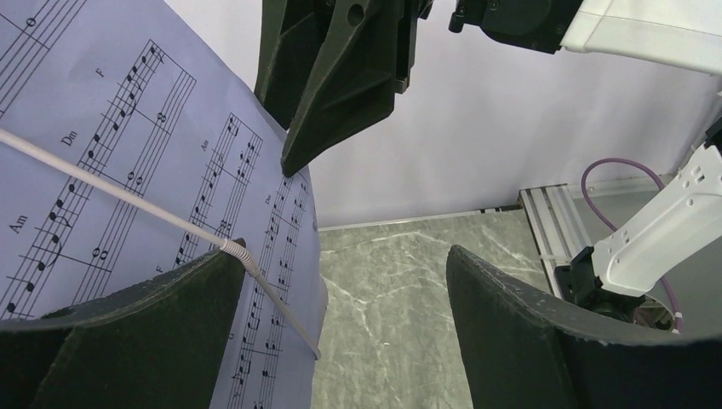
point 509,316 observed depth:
0.088m
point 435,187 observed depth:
0.763m
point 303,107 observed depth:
0.173m
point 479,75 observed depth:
0.583m
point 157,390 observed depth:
0.084m
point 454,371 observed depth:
0.565m
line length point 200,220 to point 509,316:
0.120m
